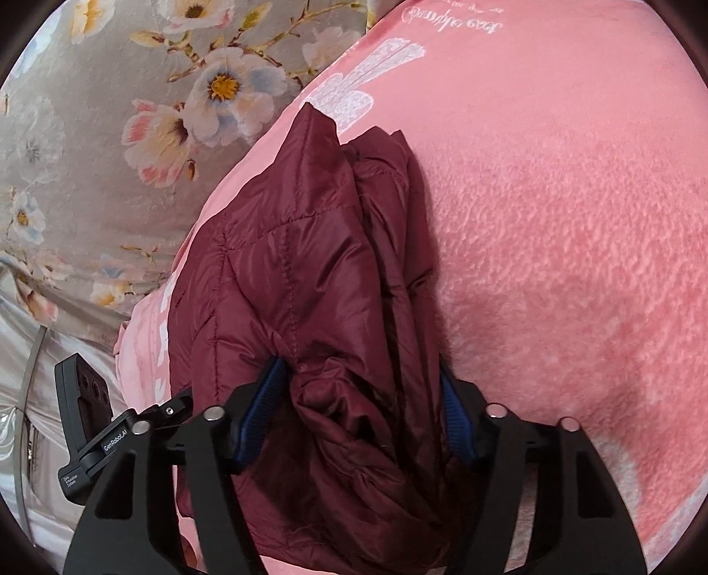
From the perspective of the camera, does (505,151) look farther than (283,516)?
Yes

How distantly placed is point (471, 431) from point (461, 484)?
41 mm

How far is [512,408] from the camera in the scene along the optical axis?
0.084m

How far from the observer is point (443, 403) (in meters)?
0.092

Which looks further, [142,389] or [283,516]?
[142,389]

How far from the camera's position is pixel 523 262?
0.101 metres

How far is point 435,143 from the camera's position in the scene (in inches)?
6.65

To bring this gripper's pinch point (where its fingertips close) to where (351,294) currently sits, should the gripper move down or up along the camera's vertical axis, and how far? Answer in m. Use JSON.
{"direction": "up", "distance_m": 0.034}

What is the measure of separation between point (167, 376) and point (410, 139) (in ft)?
1.879

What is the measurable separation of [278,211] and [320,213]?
0.080ft

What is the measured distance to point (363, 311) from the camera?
9.9cm

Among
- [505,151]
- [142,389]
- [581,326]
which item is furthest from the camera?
[142,389]

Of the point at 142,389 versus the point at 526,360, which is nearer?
the point at 526,360

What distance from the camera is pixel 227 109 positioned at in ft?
1.343

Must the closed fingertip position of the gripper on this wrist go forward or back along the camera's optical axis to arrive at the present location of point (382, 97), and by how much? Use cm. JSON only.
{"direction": "forward", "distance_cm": 11.7}

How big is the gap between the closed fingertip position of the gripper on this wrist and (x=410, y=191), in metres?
0.099

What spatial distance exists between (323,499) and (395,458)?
0.034 m

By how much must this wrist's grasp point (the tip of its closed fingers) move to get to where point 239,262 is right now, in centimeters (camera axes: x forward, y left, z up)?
(0.4, 6.1, 5.0)

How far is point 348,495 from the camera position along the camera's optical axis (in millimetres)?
80

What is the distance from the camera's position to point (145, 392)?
1.668 ft

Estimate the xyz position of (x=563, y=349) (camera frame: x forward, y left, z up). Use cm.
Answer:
(7.7, -7.9, -2.3)

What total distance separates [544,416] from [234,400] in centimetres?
11.3

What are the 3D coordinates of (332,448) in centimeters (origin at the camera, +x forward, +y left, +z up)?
(8.8, 0.8, -6.0)

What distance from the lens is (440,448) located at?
0.299 feet

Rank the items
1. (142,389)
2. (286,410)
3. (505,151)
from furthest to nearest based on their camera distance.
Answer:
1. (142,389)
2. (505,151)
3. (286,410)

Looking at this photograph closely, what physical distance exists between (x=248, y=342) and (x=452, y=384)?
9.2 cm

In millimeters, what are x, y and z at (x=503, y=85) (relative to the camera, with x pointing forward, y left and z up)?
(143, -118, 158)
